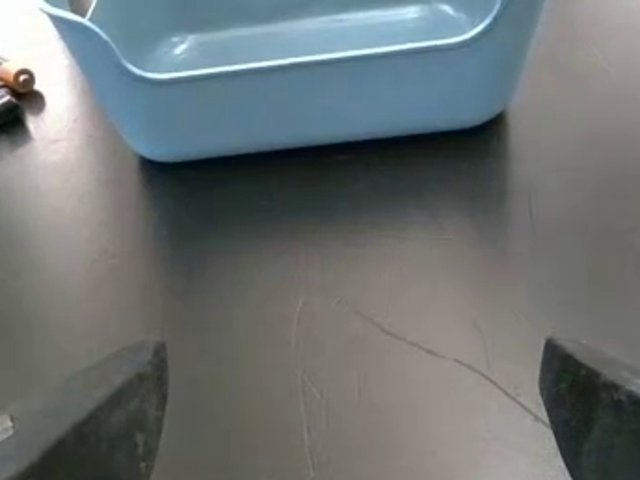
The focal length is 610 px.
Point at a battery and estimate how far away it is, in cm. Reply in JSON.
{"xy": [17, 75], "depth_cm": 33.8}
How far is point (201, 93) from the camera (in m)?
0.239
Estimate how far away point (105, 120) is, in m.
0.317
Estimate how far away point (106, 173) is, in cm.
28.4
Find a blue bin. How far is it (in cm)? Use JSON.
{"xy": [270, 36], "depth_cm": 35.3}
